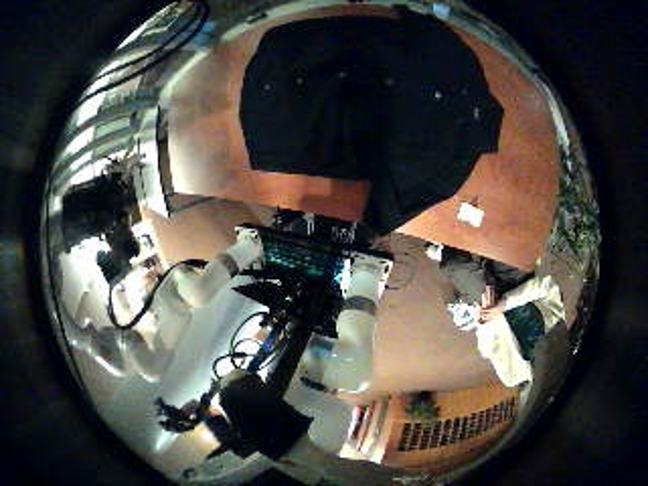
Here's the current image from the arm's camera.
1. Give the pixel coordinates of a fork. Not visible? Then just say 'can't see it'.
can't see it
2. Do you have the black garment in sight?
yes
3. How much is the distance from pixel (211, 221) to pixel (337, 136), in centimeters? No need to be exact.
about 223 centimeters
